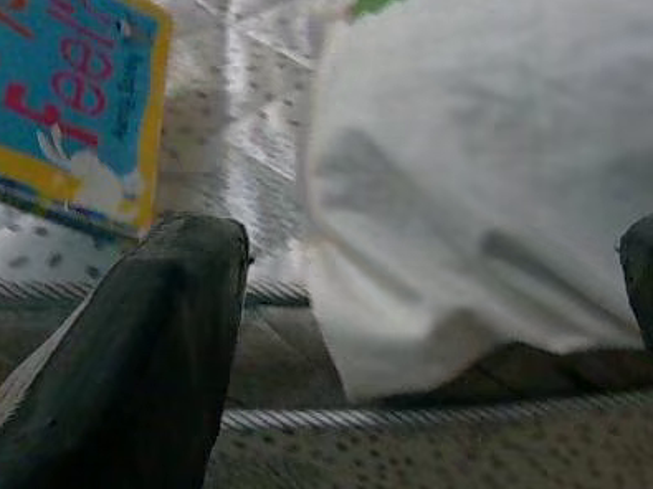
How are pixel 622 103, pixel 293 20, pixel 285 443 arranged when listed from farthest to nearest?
1. pixel 293 20
2. pixel 285 443
3. pixel 622 103

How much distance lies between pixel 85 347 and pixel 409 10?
25.6cm

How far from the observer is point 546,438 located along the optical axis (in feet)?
1.21

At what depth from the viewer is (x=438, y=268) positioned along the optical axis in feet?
0.93

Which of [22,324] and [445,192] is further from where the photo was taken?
[22,324]

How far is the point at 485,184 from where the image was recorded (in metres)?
0.27

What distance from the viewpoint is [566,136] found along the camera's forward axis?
0.26m

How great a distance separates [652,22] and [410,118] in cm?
10.3

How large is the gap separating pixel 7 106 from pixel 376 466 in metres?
0.26

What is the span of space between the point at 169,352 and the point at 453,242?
22.0cm

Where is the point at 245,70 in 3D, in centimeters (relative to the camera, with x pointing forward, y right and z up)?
(46.0, -5.5, 12.0)

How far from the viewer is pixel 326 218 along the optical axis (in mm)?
305

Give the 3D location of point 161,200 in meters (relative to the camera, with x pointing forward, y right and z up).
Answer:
(0.370, -0.088, 0.024)

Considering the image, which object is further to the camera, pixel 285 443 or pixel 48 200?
pixel 285 443

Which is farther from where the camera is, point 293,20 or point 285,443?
point 293,20

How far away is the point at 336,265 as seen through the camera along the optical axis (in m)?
0.30

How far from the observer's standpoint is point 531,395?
0.33m

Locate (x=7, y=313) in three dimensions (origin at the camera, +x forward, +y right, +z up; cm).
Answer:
(32.3, -14.4, -3.0)

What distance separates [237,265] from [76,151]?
0.820ft

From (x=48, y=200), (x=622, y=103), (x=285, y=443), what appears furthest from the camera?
(x=285, y=443)

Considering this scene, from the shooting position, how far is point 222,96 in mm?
438

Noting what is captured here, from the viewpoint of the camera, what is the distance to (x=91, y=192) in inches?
12.58

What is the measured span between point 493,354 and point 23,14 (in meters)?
0.28
